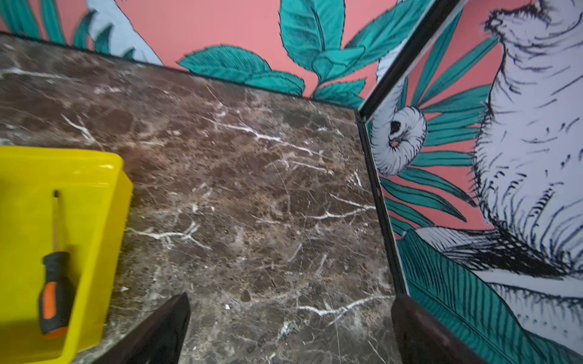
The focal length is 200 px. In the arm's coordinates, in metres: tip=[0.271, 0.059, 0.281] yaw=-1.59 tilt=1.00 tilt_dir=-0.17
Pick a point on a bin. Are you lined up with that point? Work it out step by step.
Bin: pixel (103, 220)
Spot straight below the gripper: (249, 308)
Gap right in the image ≈ -0.195 m
Gap up in the image ≈ 0.091 m
Image right, in the arm's axes = (cos(yaw), sin(yaw)) = (cos(-1.59), sin(-1.59)) = (-0.019, -1.000)
Image up, in the arm's axes = (-sin(yaw), cos(yaw)) = (1.000, -0.019)
Move = gap right × image right + gap up × image up = -0.195 × (-0.019, -1.000) + 0.091 × (1.000, -0.019) = (0.095, 0.193) m
Goal = tip + move = (0.271, 0.059) + (0.095, 0.193) = (0.366, 0.252) m
Distance to move = √(0.095² + 0.193²) = 0.215 m
Lined up (within 0.02 m)? 0.215 ≥ 0.02, so no
